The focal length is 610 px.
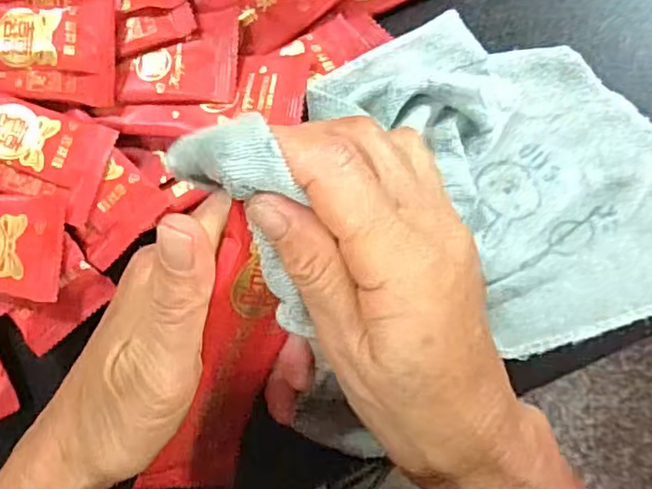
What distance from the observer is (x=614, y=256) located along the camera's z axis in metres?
0.314

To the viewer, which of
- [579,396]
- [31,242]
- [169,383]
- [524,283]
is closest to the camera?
[169,383]

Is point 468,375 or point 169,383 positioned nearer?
point 169,383

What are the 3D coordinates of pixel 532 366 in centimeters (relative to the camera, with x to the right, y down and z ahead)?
(9.0, 5.6, 30.9)

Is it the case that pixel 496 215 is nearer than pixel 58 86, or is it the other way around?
pixel 58 86

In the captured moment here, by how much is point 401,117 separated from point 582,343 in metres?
0.132

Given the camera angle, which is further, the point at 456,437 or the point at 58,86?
the point at 58,86

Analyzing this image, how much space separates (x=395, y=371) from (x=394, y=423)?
2.1 centimetres

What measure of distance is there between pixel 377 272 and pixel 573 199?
15.6cm

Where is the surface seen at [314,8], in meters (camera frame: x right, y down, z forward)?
(-0.008, -0.114, 0.300)

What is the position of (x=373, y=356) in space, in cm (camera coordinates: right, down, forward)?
(1.3, 3.6, 20.4)

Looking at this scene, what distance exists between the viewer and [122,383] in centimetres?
19.1

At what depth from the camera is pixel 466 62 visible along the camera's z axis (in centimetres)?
30.8

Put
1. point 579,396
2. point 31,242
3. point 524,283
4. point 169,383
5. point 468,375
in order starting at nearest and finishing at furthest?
point 169,383, point 468,375, point 31,242, point 524,283, point 579,396

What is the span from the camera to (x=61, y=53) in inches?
10.60

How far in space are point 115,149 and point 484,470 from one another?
0.654 ft

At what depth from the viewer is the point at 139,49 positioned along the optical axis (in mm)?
282

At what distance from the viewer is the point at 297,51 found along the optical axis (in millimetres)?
294

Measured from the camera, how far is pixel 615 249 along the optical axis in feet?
1.030

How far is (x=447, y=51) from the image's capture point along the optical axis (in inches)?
12.12

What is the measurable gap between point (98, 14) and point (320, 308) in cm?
17.7

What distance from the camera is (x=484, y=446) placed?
0.214 m

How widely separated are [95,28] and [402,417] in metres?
0.214
